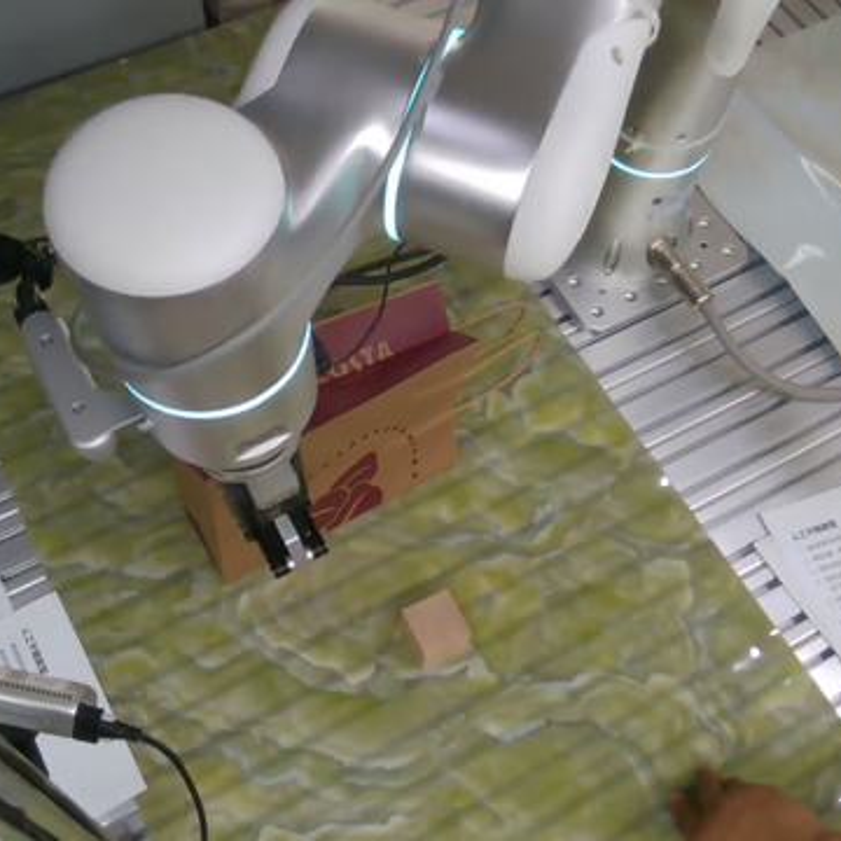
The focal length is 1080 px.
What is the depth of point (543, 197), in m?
0.462
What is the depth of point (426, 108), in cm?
46.6
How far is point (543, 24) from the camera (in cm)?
46.9
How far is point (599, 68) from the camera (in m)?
0.467
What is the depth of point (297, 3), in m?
0.486
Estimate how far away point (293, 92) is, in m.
0.446
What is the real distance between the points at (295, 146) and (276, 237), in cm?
3.7
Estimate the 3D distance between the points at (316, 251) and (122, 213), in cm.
10.9
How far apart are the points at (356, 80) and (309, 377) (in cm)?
16.0
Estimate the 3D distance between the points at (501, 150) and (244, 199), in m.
0.127
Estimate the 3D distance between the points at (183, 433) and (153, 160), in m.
0.187
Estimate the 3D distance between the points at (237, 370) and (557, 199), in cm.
15.9
